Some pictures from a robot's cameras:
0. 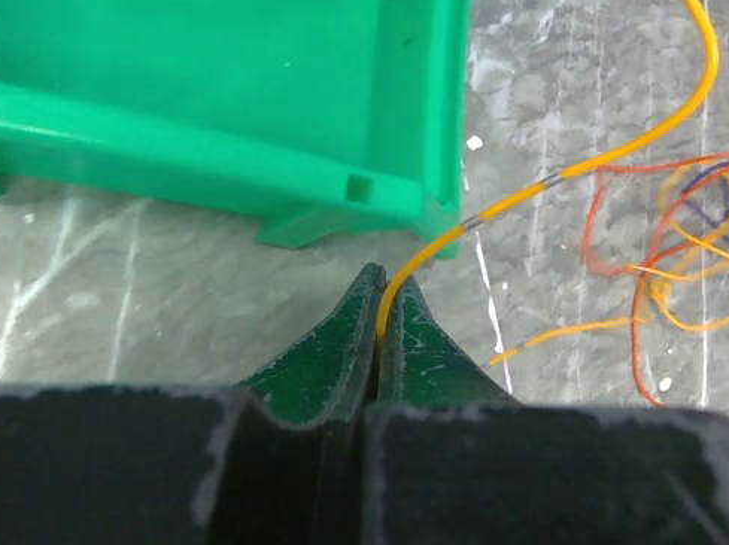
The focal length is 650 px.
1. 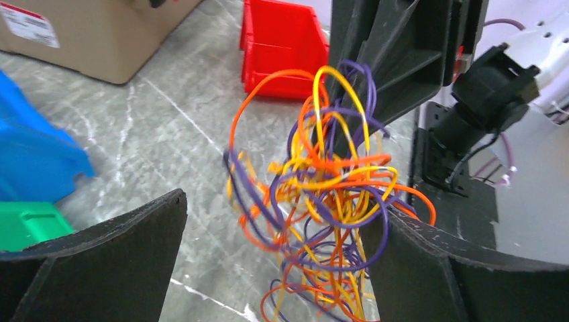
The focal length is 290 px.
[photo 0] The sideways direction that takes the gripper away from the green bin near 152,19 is right.
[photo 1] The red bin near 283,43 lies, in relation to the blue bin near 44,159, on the right side of it in the image.
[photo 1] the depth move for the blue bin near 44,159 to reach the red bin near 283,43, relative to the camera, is farther
